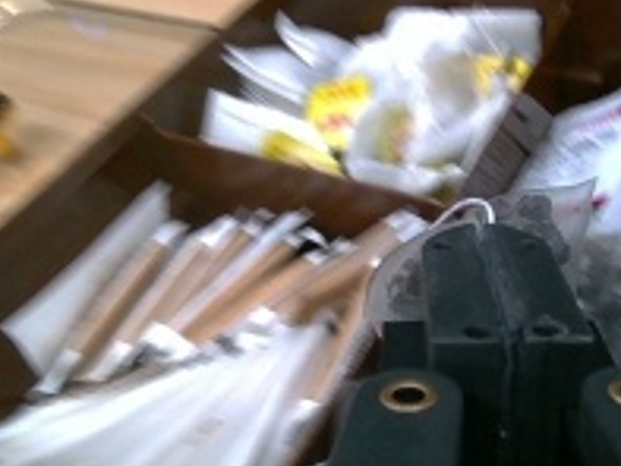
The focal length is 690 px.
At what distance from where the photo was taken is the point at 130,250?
242 millimetres

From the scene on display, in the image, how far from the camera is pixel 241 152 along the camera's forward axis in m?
0.247

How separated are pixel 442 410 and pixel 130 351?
0.556 feet

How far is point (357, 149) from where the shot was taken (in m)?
0.238

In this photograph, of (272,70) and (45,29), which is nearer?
(272,70)

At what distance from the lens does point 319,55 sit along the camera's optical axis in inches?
11.69

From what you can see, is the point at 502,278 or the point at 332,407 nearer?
the point at 502,278

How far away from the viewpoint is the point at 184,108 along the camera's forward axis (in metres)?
0.277

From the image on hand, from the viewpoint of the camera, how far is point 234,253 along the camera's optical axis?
23.9 cm

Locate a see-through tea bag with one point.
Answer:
[401,288]

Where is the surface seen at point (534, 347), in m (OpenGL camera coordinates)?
(0.026, -0.013, -0.076)

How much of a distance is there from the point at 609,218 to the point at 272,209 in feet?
0.379

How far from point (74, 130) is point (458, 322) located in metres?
0.332

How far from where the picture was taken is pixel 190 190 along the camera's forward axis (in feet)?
0.878

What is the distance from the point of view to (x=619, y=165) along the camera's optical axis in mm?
208

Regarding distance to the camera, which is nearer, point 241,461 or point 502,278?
point 502,278

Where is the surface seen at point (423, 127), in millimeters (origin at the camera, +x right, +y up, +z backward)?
(41, 38, -242)

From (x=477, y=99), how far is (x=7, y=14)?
37.1 cm
